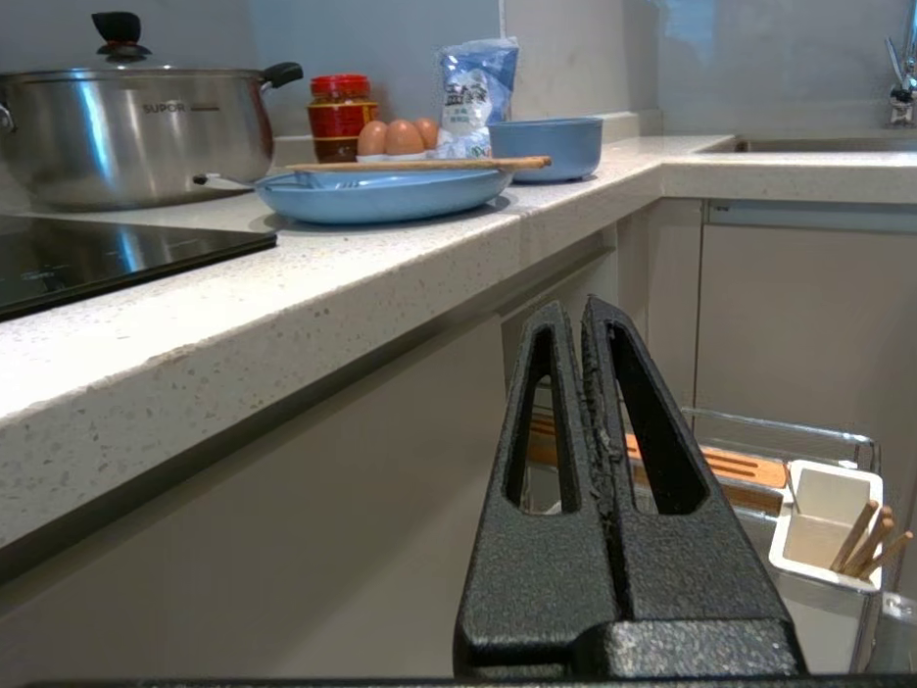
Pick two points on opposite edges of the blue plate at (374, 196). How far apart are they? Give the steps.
Actual size ≈ 16.5 cm
Edges: (262, 199), (498, 194)
Size in the image = √((498 - 262)² + (199 - 194)²) = 236 px
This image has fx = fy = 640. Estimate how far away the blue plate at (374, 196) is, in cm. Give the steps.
Distance = focal length × actual size / size in the image = 640 × 16.5 / 236 = 44.7 cm
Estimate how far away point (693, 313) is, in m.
0.80
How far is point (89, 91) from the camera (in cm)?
54.0
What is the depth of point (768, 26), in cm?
116.4
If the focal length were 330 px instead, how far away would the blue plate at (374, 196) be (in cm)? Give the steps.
Distance = focal length × actual size / size in the image = 330 × 16.5 / 236 = 23.1 cm
